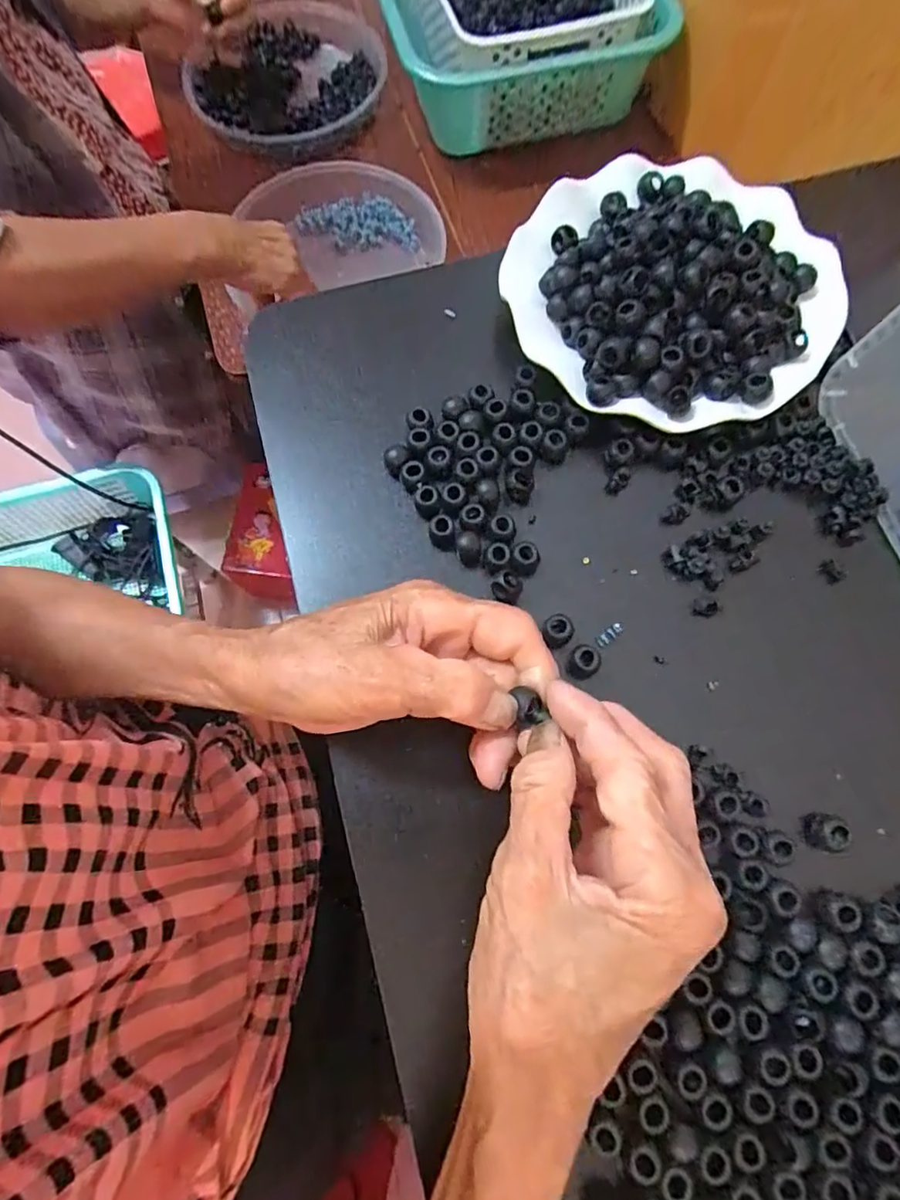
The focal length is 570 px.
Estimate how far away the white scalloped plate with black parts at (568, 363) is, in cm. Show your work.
Opposite edges: (499, 294), (848, 294)
Real size ≈ 19.2 cm
Apparent size = 848 - 499 = 349 px
Depth = focal length × real size / apparent size = 570 × 19.2 / 349 = 31.4 cm
